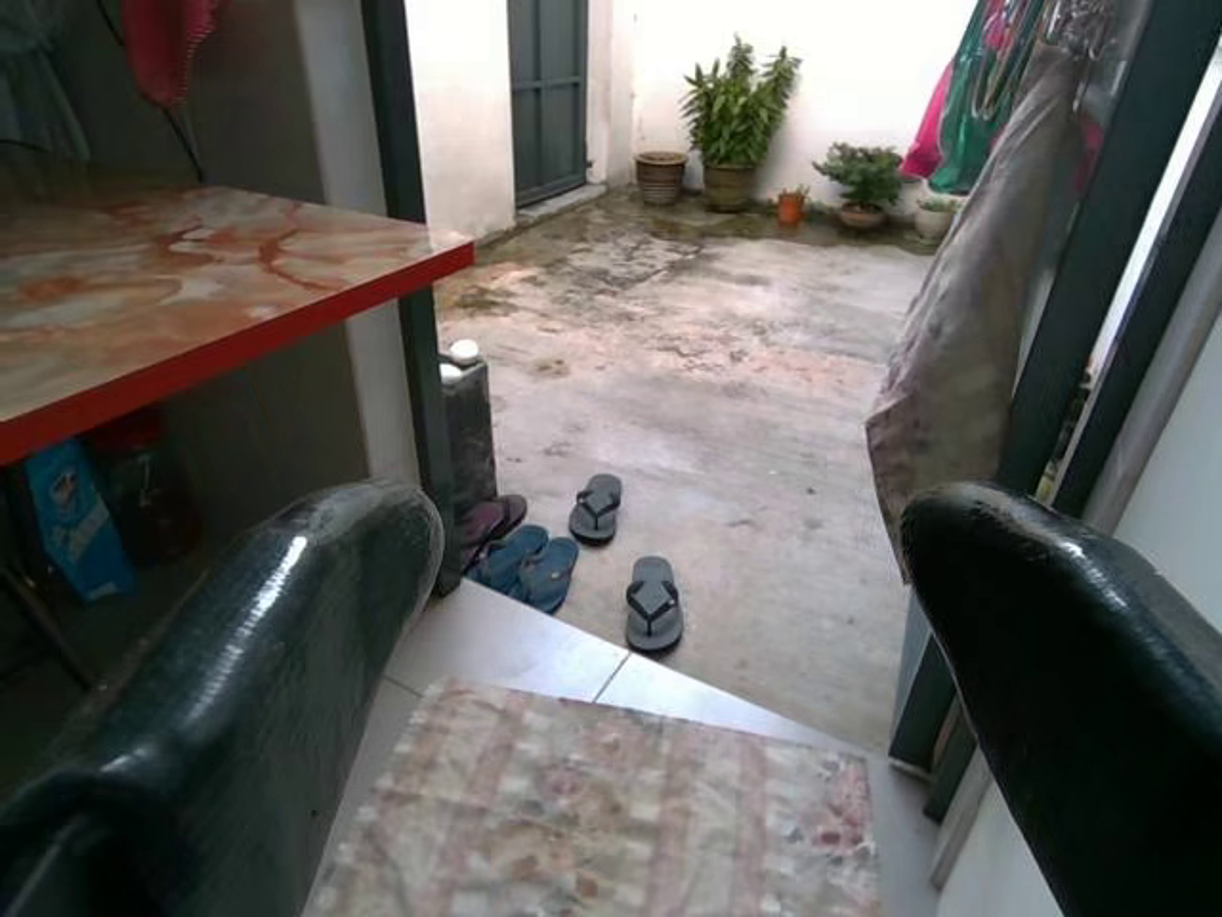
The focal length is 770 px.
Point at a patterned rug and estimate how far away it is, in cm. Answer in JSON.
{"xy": [520, 803], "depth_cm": 99.0}
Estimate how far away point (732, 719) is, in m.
1.10
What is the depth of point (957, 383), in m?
0.73
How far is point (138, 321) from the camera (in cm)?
46.7
